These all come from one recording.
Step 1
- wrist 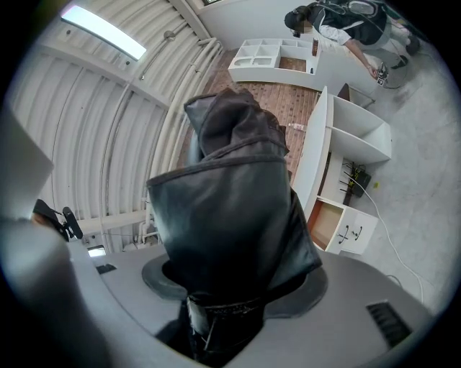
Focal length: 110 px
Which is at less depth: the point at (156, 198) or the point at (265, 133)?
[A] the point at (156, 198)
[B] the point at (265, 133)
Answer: [A] the point at (156, 198)
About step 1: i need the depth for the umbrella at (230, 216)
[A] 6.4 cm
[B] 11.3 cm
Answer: [A] 6.4 cm
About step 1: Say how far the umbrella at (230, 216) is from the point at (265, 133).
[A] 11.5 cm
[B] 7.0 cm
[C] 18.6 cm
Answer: [B] 7.0 cm
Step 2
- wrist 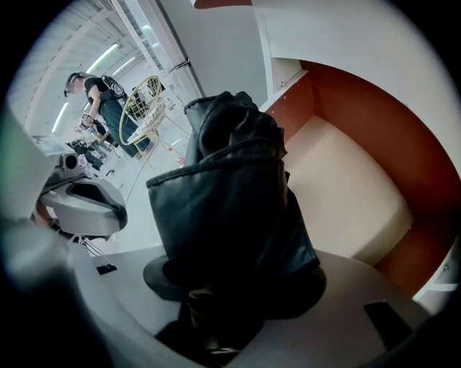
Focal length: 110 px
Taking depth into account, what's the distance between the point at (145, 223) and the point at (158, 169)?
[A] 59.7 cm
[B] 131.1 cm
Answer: [A] 59.7 cm
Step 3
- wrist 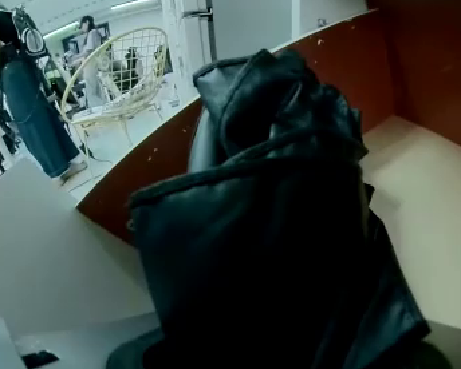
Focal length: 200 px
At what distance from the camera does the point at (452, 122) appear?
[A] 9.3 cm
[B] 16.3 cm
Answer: [A] 9.3 cm
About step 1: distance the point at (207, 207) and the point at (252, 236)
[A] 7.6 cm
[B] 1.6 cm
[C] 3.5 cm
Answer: [C] 3.5 cm
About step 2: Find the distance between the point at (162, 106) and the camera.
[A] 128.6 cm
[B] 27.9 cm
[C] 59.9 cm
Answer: [C] 59.9 cm
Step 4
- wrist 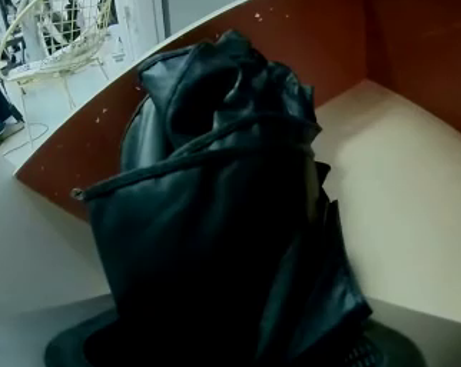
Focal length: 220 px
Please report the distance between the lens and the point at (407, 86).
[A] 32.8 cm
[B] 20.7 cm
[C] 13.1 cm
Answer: [C] 13.1 cm
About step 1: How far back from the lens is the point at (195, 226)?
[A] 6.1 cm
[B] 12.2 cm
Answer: [A] 6.1 cm
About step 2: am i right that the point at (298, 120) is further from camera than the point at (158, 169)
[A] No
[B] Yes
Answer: [A] No
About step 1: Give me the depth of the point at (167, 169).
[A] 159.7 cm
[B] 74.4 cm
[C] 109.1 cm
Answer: [A] 159.7 cm
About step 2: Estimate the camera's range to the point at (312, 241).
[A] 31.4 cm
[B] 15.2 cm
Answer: [B] 15.2 cm
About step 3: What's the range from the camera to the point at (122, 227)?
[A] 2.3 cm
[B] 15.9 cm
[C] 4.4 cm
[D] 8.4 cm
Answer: [B] 15.9 cm
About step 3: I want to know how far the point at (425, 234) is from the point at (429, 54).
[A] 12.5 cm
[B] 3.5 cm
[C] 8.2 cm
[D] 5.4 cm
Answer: [A] 12.5 cm
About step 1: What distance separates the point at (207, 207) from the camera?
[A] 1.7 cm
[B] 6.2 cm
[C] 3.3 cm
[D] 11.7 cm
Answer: [B] 6.2 cm
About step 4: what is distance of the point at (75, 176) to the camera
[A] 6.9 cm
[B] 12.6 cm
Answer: [B] 12.6 cm
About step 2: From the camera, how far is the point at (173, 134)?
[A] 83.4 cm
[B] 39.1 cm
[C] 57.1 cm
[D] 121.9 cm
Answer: [D] 121.9 cm
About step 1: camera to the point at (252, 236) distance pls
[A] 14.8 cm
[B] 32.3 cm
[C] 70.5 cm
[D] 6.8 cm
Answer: [D] 6.8 cm
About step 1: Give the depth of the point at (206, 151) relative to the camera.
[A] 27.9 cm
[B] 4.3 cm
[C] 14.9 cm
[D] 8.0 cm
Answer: [D] 8.0 cm
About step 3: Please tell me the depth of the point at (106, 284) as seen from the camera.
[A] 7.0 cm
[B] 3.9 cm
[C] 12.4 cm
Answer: [C] 12.4 cm
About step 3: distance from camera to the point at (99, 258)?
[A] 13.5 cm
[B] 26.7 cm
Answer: [A] 13.5 cm
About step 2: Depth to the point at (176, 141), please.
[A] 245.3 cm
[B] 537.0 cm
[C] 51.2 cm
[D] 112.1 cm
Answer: [D] 112.1 cm
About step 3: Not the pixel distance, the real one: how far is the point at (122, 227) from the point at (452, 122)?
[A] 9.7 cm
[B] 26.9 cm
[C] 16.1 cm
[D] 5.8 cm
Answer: [B] 26.9 cm
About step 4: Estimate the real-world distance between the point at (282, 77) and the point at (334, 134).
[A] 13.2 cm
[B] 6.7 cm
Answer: [B] 6.7 cm
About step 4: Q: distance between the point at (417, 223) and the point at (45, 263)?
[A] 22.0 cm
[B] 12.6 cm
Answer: [A] 22.0 cm
